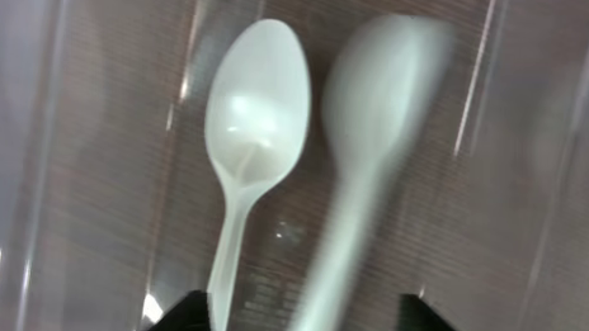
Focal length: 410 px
[request] If this photo were rotated a quarter turn clockwise, would the sharp spoon at [259, 99] end up above or below the blurred spoon at [348, 206]?
[reply] Above
[request] If the blurred spoon at [348, 206] shifted slightly right in the frame, would the horizontal distance between the blurred spoon at [348, 206] and the sharp spoon at [259, 99] shrink?
[reply] No
